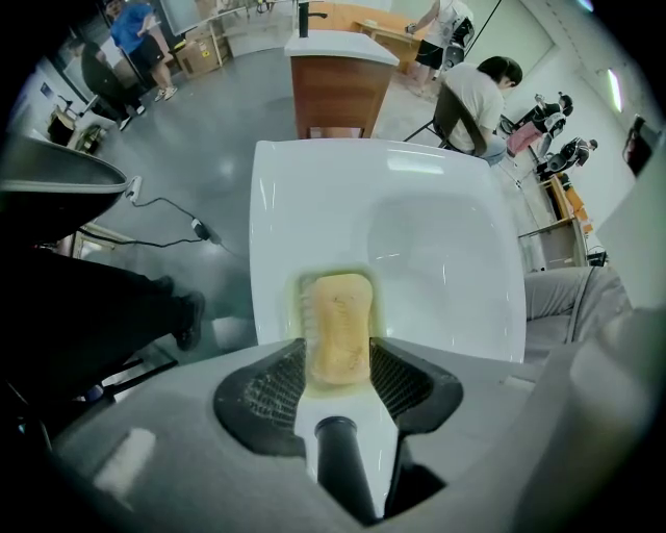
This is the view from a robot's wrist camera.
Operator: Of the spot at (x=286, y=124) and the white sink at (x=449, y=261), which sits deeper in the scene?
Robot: Looks like the spot at (x=286, y=124).
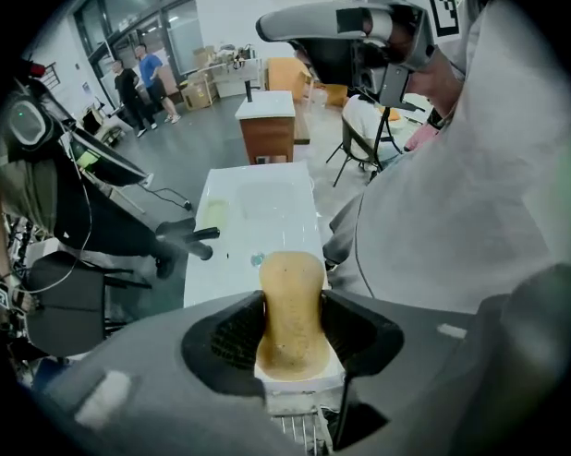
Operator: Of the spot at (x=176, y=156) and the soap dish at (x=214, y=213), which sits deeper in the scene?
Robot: Looks like the spot at (x=176, y=156).
